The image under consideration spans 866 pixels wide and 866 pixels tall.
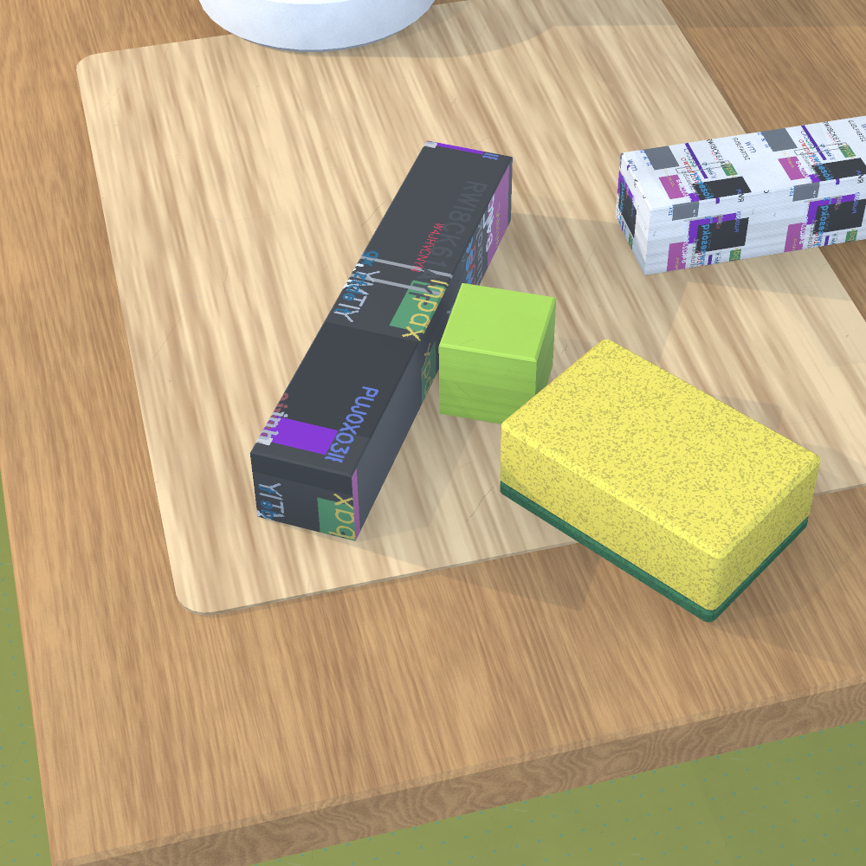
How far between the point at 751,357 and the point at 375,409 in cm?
17.5

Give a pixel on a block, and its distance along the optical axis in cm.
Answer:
(494, 352), 69.8 cm

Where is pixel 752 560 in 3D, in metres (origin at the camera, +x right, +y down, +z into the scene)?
(0.118, 0.047, 0.652)

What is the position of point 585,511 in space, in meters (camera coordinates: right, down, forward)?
(0.057, 0.029, 0.664)

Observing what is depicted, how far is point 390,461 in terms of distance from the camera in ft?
2.313

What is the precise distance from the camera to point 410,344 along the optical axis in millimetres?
705

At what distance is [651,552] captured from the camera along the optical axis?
2.131ft

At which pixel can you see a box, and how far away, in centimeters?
(381, 344), 70.5 centimeters

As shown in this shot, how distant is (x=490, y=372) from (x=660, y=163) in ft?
0.486

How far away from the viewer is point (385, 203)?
0.829m

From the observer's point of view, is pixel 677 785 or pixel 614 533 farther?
pixel 677 785

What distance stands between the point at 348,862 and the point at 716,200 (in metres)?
0.768

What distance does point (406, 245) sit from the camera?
29.46 inches

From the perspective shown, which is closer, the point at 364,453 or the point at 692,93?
the point at 364,453

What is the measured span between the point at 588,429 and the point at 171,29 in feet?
1.303

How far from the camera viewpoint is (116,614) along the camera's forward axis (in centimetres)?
65.9

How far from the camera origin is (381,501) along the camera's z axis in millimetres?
696

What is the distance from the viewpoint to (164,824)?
59.5cm

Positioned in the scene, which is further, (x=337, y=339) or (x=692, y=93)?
(x=692, y=93)
